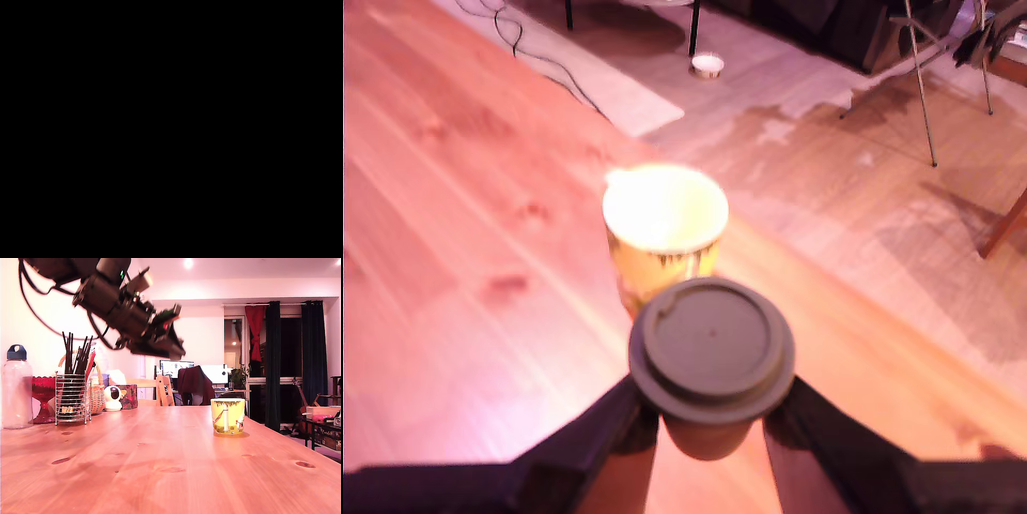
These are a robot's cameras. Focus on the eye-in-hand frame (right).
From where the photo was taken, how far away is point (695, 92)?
199.5cm

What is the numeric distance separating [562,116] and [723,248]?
243mm

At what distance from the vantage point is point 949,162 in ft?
6.044

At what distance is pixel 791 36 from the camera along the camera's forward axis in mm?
2432

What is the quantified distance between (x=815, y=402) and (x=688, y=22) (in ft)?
8.770

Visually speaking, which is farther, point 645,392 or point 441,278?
point 441,278

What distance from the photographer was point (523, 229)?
40.1 cm

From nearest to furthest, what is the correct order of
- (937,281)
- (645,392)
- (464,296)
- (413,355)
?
(645,392) → (413,355) → (464,296) → (937,281)

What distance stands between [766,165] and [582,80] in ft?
2.799

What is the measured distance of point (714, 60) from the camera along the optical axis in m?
2.122

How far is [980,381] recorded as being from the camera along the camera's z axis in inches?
13.35

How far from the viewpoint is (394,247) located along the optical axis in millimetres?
376

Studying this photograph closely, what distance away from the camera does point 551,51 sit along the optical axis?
2119 mm

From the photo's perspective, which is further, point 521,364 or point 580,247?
point 580,247

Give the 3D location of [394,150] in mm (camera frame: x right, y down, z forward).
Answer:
(-275, -104, 454)

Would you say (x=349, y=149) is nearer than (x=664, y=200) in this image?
No

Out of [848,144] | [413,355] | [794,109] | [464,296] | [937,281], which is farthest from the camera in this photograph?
[794,109]

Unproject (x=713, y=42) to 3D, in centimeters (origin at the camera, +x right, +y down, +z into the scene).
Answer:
(12.6, -105.7, 234.2)

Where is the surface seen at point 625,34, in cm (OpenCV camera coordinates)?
(-30.3, -108.1, 230.6)

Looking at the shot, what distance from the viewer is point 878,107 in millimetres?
2076

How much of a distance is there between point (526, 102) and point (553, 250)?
0.223m

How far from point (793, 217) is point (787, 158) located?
1.044ft

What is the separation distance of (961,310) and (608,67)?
1624mm
